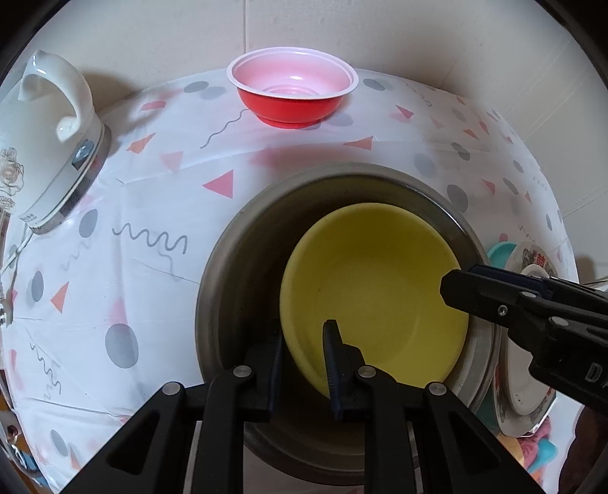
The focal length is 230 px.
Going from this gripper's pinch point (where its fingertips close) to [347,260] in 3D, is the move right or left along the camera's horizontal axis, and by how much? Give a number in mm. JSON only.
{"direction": "right", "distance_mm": 29}

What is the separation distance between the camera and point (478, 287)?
79 millimetres

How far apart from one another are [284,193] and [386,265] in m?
0.082

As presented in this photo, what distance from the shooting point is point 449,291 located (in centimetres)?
9.2

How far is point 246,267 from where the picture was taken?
0.108 meters

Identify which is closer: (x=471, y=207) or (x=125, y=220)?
(x=125, y=220)

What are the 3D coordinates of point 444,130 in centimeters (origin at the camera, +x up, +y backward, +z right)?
(18.1, -23.4, 19.2)

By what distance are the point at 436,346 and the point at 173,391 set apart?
0.141m

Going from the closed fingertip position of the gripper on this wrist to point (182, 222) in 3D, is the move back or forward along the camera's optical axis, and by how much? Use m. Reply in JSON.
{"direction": "forward", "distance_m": 0.024}

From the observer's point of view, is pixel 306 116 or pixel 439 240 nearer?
pixel 439 240

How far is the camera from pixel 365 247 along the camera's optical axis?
5.66 inches

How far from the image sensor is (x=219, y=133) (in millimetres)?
182

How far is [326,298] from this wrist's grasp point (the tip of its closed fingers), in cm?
2.4

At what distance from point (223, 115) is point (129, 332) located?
212 millimetres

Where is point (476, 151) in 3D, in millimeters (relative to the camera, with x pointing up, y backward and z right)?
(160, -235, 248)

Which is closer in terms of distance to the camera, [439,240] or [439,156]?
[439,240]

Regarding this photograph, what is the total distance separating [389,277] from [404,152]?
144mm

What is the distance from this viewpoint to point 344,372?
0.251 feet

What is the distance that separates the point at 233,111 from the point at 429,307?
247 millimetres

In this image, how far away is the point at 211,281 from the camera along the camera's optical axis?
9.5cm

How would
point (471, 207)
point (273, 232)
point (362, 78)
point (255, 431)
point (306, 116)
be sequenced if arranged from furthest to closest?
point (362, 78) → point (471, 207) → point (306, 116) → point (273, 232) → point (255, 431)

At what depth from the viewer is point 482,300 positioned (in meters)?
0.076

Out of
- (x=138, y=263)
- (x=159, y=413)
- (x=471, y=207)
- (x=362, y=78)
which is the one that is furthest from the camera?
(x=362, y=78)

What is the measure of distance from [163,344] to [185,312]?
2.8 cm

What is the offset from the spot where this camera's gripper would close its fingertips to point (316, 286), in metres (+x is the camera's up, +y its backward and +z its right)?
(0.021, -0.009, 0.008)

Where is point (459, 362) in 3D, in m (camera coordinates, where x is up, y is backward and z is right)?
(-0.062, -0.113, 0.098)

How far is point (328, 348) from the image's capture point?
9.3 centimetres
